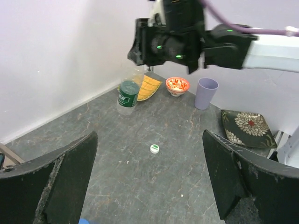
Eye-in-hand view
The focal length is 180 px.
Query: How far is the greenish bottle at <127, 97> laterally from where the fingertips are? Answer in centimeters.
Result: Lining my fingers up with the greenish bottle at <127, 97> takes a sideways move of 7.3 centimeters to the left.
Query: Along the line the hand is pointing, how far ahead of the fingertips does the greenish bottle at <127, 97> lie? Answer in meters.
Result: Along the tool axis, the greenish bottle at <127, 97> sits beyond the tool tip by 0.305 meters.
